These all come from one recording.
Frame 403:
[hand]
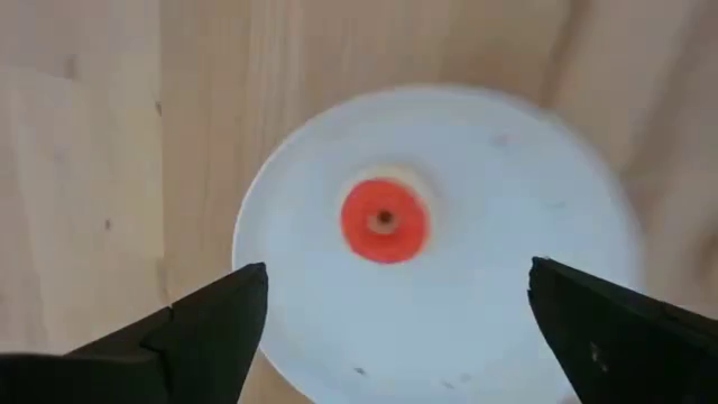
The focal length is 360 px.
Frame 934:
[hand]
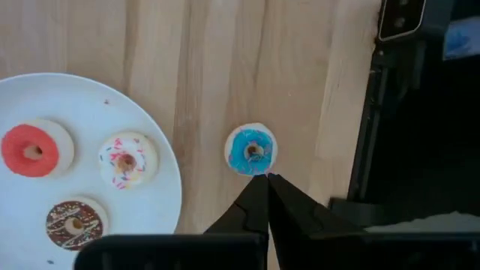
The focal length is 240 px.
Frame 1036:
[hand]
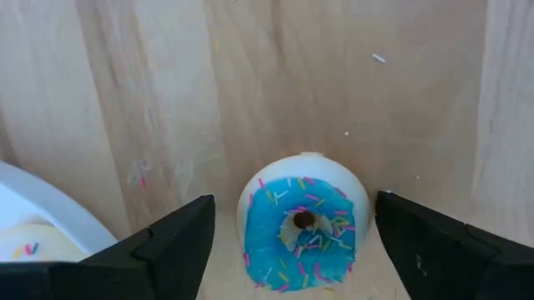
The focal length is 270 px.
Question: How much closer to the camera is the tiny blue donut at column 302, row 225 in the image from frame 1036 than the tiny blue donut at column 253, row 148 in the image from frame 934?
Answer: 12.6 centimetres

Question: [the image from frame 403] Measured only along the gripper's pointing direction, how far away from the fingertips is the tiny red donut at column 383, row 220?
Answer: ~6.3 centimetres

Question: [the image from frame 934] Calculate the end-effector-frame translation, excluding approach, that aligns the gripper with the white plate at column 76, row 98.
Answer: Left 15.0 centimetres, up 1.7 centimetres

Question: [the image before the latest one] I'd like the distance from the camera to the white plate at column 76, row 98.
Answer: ~20.2 centimetres

